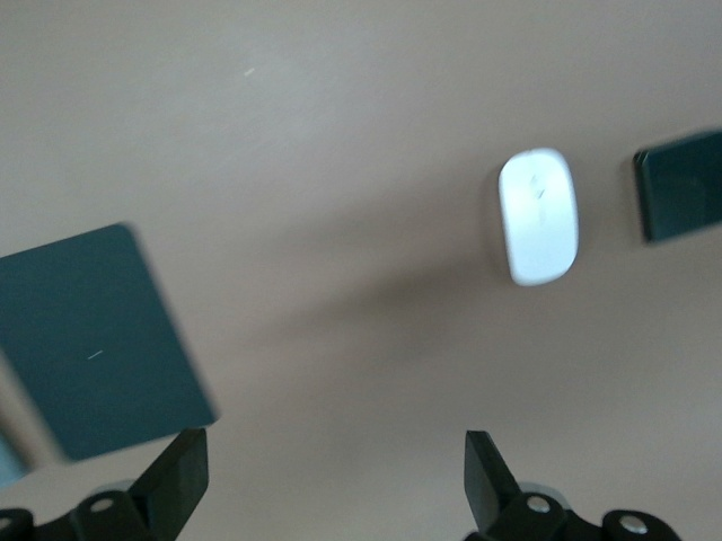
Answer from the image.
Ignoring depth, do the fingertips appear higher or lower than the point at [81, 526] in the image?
higher

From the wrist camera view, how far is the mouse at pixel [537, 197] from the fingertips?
28.2 centimeters

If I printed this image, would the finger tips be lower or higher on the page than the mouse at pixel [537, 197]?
lower

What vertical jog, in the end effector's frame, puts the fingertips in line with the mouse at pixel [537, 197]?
10.9 centimeters up

